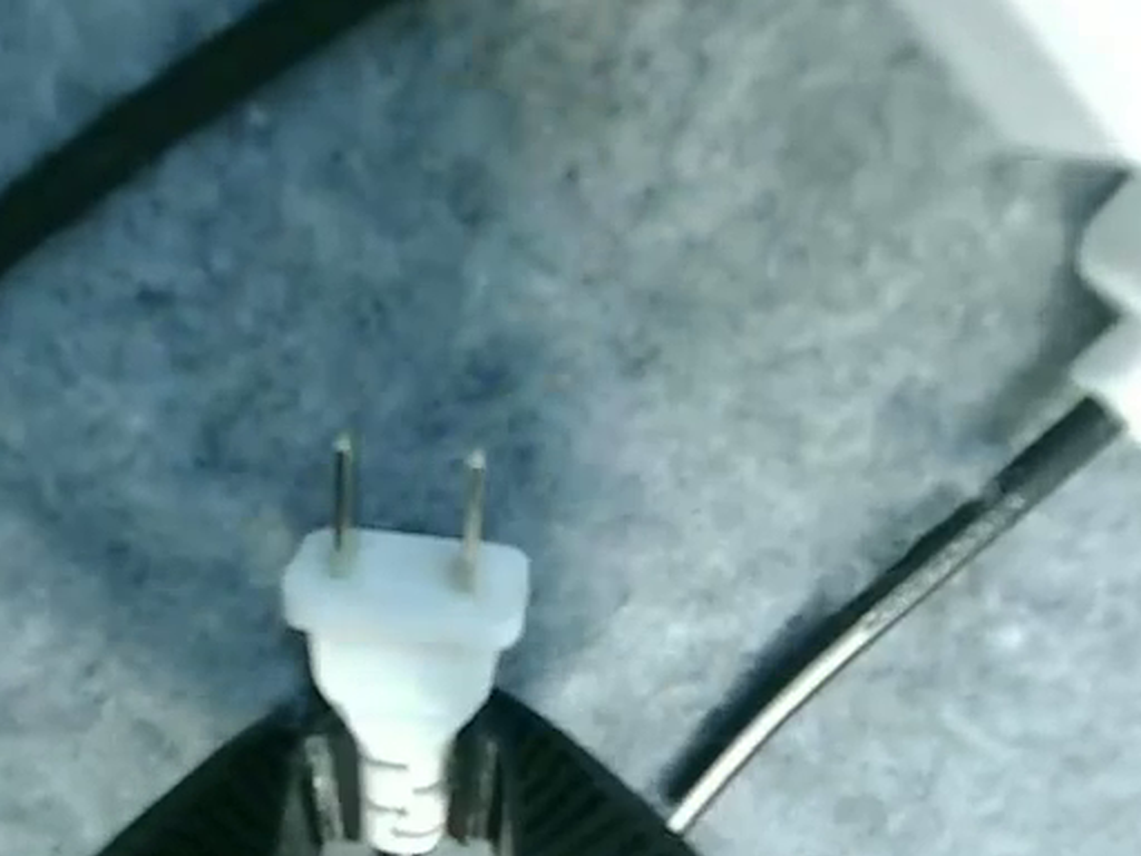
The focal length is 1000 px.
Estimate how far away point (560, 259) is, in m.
0.10
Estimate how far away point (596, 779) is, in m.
0.11
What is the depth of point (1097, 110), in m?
0.09
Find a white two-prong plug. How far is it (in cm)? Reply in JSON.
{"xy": [408, 618], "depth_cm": 10.1}
